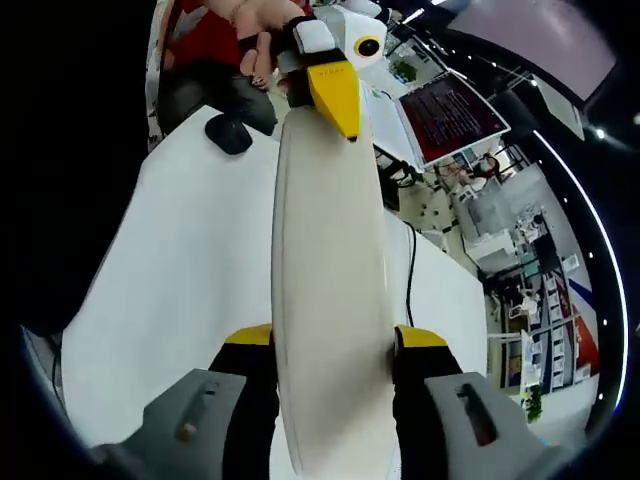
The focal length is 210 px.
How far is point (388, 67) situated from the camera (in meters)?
1.983

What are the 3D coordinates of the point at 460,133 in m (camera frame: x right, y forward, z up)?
(0.290, 0.372, 0.228)

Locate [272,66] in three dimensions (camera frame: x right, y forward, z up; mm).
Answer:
(-57, 151, 162)

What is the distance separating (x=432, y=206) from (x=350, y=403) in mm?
2866

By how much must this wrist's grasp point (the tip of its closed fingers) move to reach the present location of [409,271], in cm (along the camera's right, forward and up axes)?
(17.0, 33.6, -3.1)

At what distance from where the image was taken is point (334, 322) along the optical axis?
8.7 cm

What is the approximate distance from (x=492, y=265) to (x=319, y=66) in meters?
4.271

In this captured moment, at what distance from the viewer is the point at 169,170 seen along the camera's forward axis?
0.235 metres

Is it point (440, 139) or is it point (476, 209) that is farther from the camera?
point (476, 209)

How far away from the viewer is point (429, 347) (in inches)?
3.01

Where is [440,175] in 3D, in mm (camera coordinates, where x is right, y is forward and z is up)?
(1305, 2228, 707)

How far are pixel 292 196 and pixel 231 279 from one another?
190 millimetres

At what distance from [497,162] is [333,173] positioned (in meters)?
2.466

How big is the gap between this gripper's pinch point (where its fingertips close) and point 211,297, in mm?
179

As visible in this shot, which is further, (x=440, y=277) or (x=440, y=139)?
(x=440, y=277)

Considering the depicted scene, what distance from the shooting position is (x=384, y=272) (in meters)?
0.097

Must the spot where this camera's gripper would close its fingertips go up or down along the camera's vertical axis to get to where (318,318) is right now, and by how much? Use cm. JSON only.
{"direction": "up", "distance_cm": 1.9}

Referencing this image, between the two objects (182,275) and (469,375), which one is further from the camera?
(182,275)

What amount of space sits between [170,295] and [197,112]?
334 millimetres

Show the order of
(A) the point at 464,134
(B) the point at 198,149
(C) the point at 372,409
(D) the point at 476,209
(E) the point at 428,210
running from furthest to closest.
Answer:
1. (E) the point at 428,210
2. (D) the point at 476,209
3. (A) the point at 464,134
4. (B) the point at 198,149
5. (C) the point at 372,409

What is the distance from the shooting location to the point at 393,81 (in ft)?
6.167

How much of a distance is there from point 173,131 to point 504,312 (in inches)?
207.98

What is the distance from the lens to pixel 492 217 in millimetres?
2139

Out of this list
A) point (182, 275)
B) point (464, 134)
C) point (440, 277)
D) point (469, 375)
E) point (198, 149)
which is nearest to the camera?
point (469, 375)

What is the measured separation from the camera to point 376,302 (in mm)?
92

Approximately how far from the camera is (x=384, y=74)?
1.814m

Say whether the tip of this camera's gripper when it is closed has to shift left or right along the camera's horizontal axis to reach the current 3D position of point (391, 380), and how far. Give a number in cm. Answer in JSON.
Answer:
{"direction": "right", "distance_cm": 1.8}
